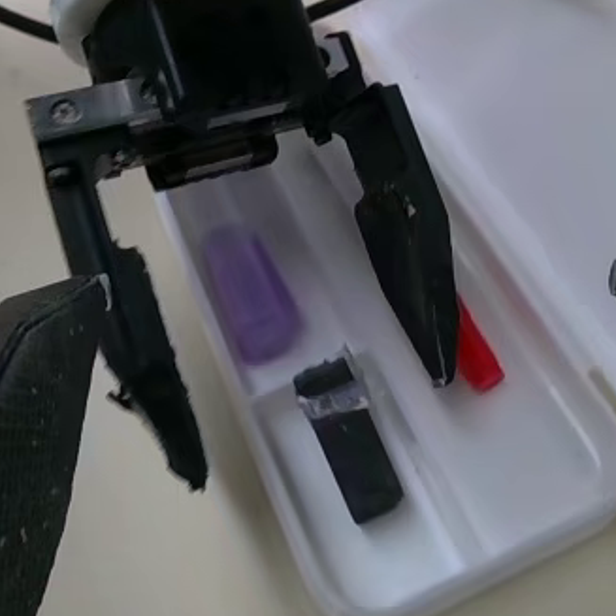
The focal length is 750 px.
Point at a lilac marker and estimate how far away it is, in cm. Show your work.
Pixel: (257, 309)
Edge pixels: (216, 307), (282, 275)
Size in pixels = √((282 - 216)² + (307 - 275)²) = 73 px
True size ≈ 2.3 cm
Distance from the camera = focal length · true size / size in pixels = 750 · 2.3 / 73 = 23.6 cm
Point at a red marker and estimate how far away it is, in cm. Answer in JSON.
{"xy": [479, 366], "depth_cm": 20.4}
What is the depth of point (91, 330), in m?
0.09
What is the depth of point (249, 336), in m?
0.22
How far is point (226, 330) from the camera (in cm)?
22.1
